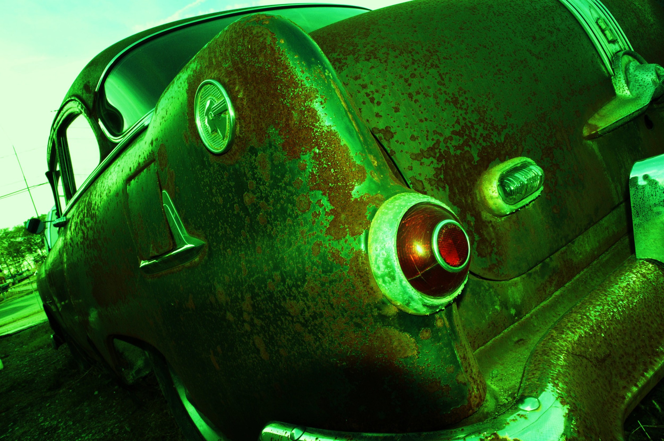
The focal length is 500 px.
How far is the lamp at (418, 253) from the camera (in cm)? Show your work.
Edges: (418, 193), (418, 315)
Physical size ≈ 15.3 cm
Apparent size = 315 - 193 = 122 px
Distance from the camera = focal length × physical size / apparent size = 500 × 15.3 / 122 = 62.7 cm
